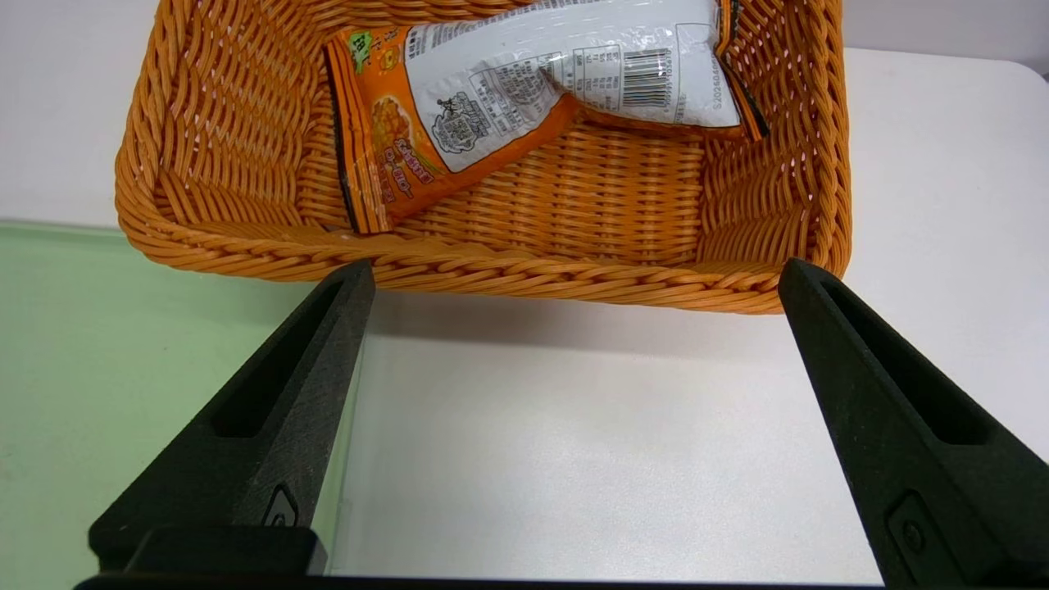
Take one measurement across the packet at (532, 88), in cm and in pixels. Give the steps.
Actual span ≈ 19.8 cm
Edge pixels: (336, 137), (728, 41)
Apparent span = √((728 − 336)² + (137 − 41)²) = 404 px
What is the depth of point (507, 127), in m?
0.249
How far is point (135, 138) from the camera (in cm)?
21.2
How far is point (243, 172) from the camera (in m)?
0.255
